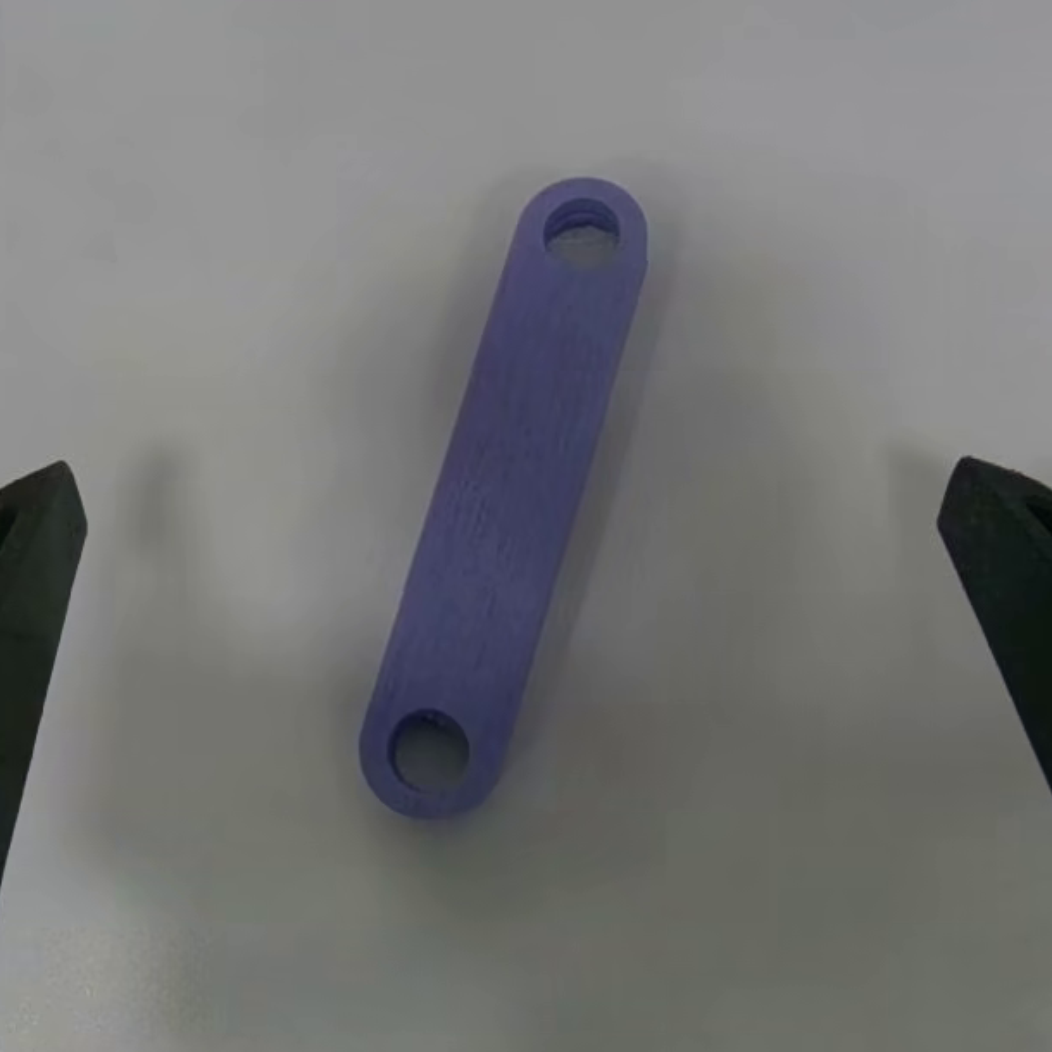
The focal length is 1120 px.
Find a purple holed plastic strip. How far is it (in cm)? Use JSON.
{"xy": [564, 302], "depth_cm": 14.9}
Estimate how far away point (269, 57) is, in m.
0.17
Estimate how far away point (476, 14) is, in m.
0.17
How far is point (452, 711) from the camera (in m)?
0.14
